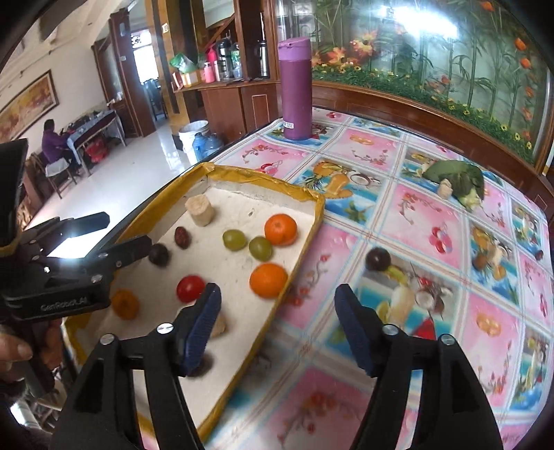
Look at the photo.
<question>Viewing this photo the right way up, on which side of the red fruit located at x=191, y=286 does the tall purple flask appear: left or right?</question>
<answer>right</answer>
<question>If I add a logo on one half, which half makes it overlap the red fruit located at x=191, y=286, left or right?</question>
<answer>left</answer>
<question>Zoomed in at the bottom of this image and scrolling up, which of the red fruit located at x=191, y=286 or the tall purple flask comes into view first?</question>
<answer>the red fruit</answer>
<question>If the dark fruit located at x=377, y=258 should be pushed away from the mandarin located at x=281, y=228, do the fingers go on its right or left side in the camera image?</question>
<answer>left</answer>
<question>Using top-left origin pixel coordinates, which of the mandarin located at x=281, y=228 or the tall purple flask has the minimum vertical coordinate?</question>
<answer>the tall purple flask</answer>
<question>Imagine walking toward the camera from a point far beyond both objects along its line of sight. Which would you reach first, the red fruit located at x=191, y=286 or the tall purple flask?</question>
<answer>the tall purple flask</answer>
